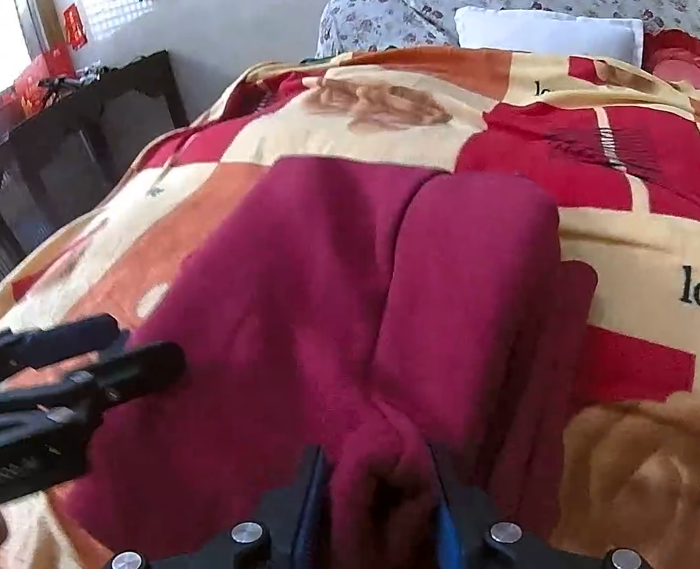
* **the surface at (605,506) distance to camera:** 0.12 metres
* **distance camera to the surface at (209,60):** 1.50 metres
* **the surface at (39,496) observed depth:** 0.17 metres
